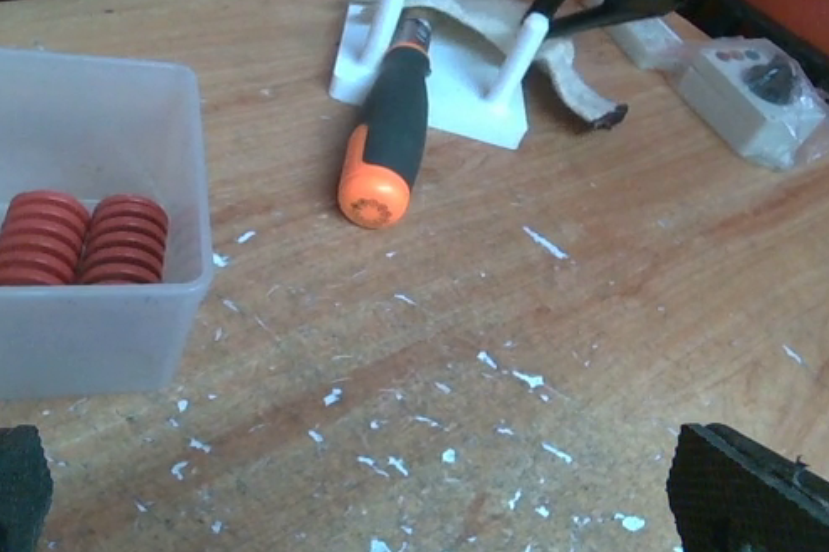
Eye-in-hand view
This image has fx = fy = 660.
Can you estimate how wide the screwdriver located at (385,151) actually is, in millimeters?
34 mm.
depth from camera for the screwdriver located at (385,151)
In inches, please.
12.1 in.
